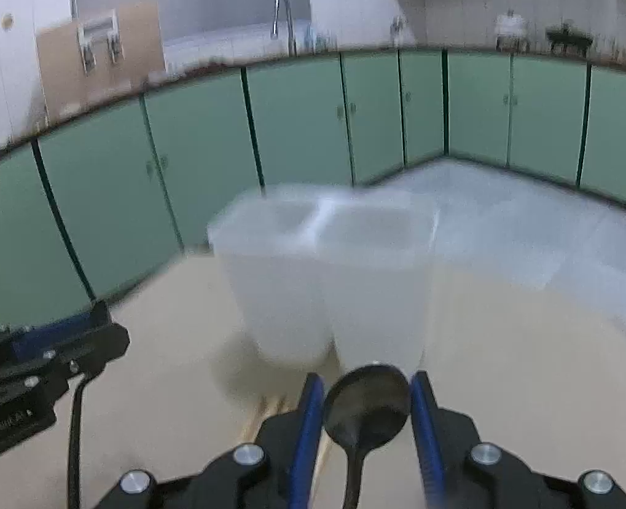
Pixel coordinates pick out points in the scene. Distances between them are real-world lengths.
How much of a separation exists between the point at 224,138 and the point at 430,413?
1565 millimetres

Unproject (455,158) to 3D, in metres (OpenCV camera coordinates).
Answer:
(0.949, -0.671, 2.387)

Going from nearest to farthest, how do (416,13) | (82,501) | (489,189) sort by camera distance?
1. (82,501)
2. (489,189)
3. (416,13)

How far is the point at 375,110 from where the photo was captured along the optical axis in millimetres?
1901

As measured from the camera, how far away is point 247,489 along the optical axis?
0.230 ft

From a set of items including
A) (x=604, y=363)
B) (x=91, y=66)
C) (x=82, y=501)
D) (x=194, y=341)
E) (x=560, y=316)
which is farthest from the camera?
(x=91, y=66)

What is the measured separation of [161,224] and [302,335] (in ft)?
4.419

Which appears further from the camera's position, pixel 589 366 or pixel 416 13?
pixel 416 13

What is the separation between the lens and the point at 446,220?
1603mm

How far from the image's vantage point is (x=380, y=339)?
9.78 inches

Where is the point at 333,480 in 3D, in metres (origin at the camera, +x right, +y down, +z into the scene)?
(0.009, 0.143, 0.209)

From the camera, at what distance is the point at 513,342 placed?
0.281m

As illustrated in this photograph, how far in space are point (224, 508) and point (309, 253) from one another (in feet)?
0.559

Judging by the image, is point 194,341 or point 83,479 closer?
point 83,479

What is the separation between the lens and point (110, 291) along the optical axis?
1414 mm

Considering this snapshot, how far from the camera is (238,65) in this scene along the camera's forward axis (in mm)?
1415

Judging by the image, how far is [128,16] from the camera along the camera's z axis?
4.074ft

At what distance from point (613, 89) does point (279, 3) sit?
70.27 inches

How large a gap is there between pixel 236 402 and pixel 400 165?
2.072m

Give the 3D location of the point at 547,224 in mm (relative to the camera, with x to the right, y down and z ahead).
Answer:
(1045, -159, 1465)

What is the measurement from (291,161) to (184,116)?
0.558m

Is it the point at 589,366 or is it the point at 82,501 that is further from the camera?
the point at 589,366

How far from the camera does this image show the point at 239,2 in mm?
1773
